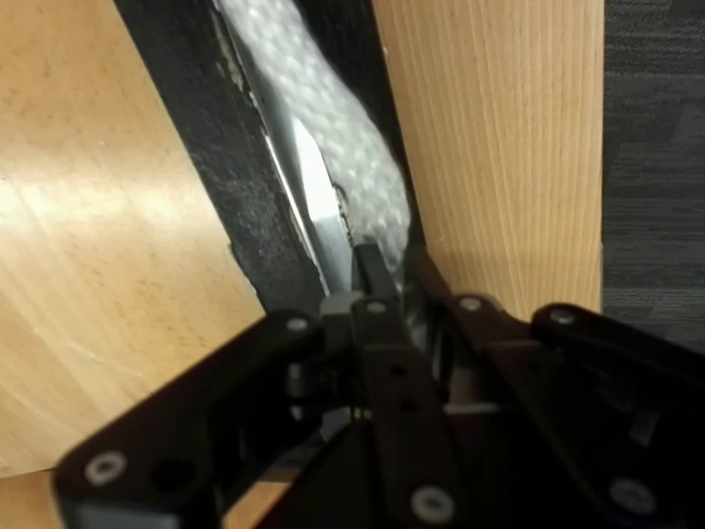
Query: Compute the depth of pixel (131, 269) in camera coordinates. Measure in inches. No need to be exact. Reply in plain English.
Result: Looking through the camera, pixel (131, 269) is about 10 in away.
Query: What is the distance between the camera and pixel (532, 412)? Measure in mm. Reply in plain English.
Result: The z-distance from the camera to pixel (532, 412) is 85 mm.
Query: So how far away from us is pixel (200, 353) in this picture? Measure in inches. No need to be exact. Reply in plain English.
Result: Along the camera's viewing axis, pixel (200, 353) is 12 in out.
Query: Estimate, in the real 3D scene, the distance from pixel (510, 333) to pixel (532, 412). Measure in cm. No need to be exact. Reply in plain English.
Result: A straight line from pixel (510, 333) to pixel (532, 412) would be 3 cm long.
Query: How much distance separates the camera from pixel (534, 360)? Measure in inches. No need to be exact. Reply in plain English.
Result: From where the picture was taken, pixel (534, 360) is about 4 in away.
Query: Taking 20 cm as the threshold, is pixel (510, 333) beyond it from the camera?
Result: no
